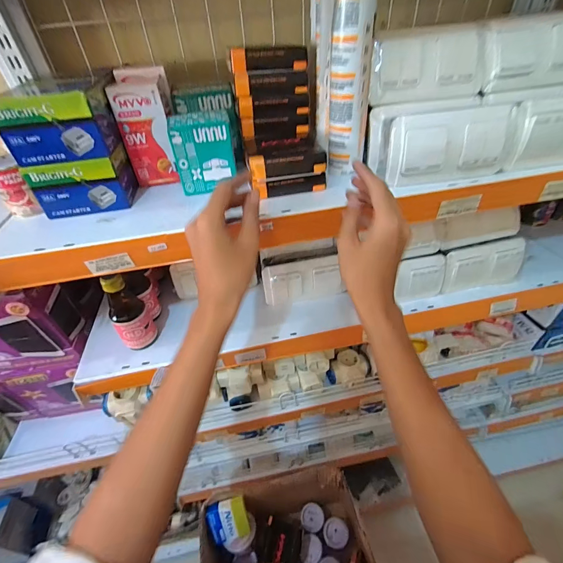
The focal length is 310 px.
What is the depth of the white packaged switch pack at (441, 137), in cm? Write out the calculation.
Edge pixels: (367, 148), (511, 135)
True size ≈ 18.2 cm
Size in pixels = √((511 − 367)² + (148 − 135)²) = 145 px
Depth = focal length × true size / size in pixels = 310 × 18.2 / 145 = 38.9 cm
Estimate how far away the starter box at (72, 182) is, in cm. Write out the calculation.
Edge pixels: (35, 197), (135, 174)
True size ≈ 13.2 cm
Size in pixels = √((135 − 35)² + (197 − 174)²) = 103 px
Depth = focal length × true size / size in pixels = 310 × 13.2 / 103 = 39.7 cm
